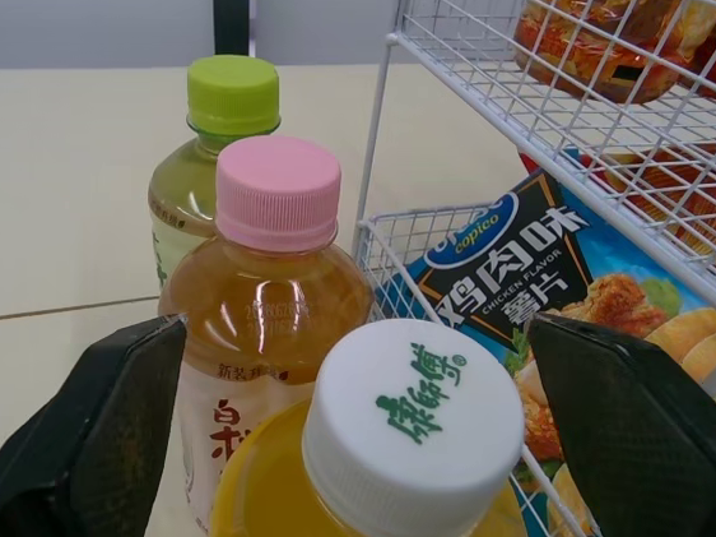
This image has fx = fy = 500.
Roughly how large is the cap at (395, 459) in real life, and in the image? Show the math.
Actual size ≈ 3.2 cm
Edge pixels: (359, 532), (459, 333)
Size in the image = sqrt((459 - 359)^2 + (532 - 333)^2) = 223 px
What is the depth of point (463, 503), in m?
0.06
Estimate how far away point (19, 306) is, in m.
0.29
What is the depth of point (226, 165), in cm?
11.6
